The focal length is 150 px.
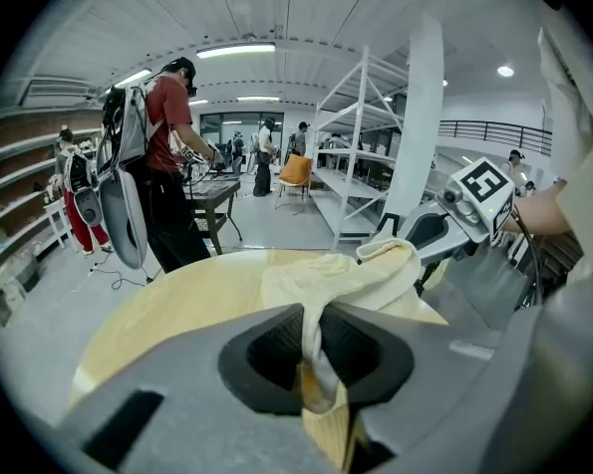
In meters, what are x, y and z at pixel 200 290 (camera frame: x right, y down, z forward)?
(-0.163, 0.091, 0.228)

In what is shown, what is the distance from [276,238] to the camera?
180.2 centimetres

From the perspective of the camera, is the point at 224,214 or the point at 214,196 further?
the point at 224,214

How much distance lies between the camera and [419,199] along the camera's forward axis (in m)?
1.178

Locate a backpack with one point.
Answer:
(132, 117)

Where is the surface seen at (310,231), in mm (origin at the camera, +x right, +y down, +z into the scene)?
(188, -74, 2015)

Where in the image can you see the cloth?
(334, 279)

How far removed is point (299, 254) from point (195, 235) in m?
0.722

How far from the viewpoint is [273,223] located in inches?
84.04

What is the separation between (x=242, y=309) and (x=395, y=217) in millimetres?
1119

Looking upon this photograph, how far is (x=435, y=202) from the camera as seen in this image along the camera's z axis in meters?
0.180

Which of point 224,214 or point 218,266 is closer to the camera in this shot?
point 218,266

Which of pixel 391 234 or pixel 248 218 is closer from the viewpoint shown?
pixel 391 234

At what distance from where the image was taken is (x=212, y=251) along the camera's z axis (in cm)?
147.1

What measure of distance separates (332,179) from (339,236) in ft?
3.188

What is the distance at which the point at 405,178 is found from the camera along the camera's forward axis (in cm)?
112.4

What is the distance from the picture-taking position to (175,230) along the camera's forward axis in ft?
2.144

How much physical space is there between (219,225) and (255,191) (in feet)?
7.092

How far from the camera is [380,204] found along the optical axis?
2.105 metres
